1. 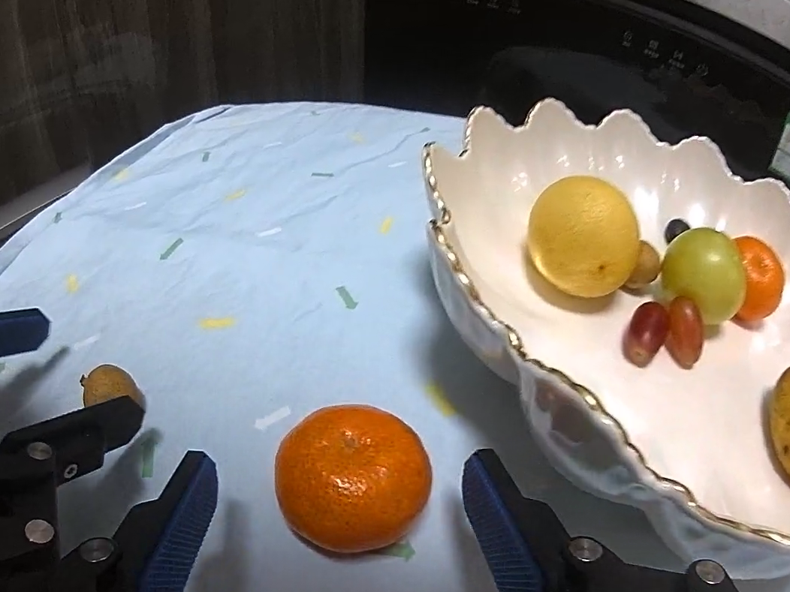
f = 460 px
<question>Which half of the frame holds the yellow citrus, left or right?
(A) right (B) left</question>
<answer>A</answer>
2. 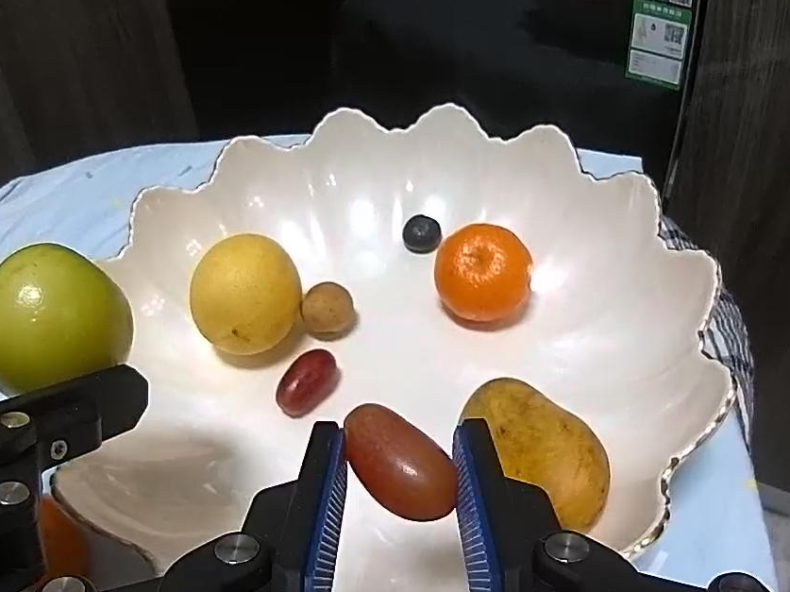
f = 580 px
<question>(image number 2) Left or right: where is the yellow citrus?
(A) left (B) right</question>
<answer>A</answer>
